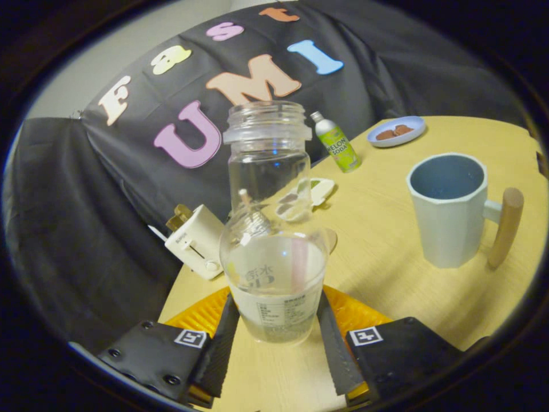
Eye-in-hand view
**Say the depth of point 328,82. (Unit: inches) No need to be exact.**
25 in.

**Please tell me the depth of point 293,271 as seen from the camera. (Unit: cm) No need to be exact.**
8 cm.

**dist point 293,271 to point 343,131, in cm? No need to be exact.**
82 cm.

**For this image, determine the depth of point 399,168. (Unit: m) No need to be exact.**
0.34 m.

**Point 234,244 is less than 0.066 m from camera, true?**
No.

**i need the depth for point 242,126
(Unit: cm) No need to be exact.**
8 cm.

